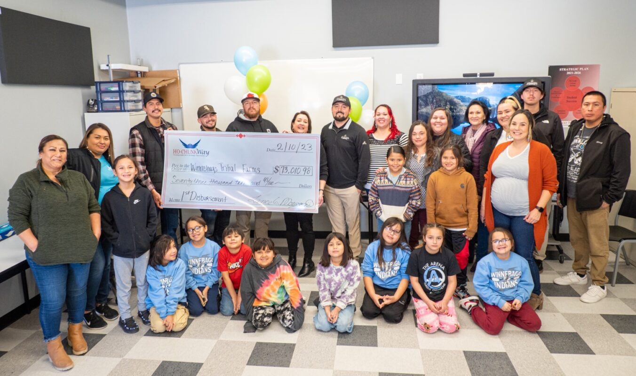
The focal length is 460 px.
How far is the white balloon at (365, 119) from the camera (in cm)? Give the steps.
Opposite edges: (372, 109), (363, 128)
Actual span ≈ 19.9 cm
Span in the image = √((372 - 363)² + (128 - 109)²) = 21 px
Distance from the camera = focal length · actual span / span in the image = 460 · 19.9 / 21 = 435.9 cm
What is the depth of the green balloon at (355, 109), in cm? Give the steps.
Opposite edges: (354, 97), (356, 122)
Actual span ≈ 23.4 cm
Span in the image = √((356 - 354)² + (122 - 97)²) = 25 px
Distance from the camera = focal length · actual span / span in the image = 460 · 23.4 / 25 = 430.6 cm
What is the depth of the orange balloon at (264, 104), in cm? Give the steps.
Opposite edges: (262, 93), (262, 114)
Actual span ≈ 20.3 cm
Span in the image = 114 - 93 = 21 px
Distance from the camera = focal length · actual span / span in the image = 460 · 20.3 / 21 = 444.7 cm
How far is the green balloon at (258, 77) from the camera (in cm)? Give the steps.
Opposite edges: (258, 64), (259, 94)
Actual span ≈ 28.6 cm
Span in the image = √((259 - 258)² + (94 - 64)²) = 30 px
Distance from the camera = focal length · actual span / span in the image = 460 · 28.6 / 30 = 438.5 cm
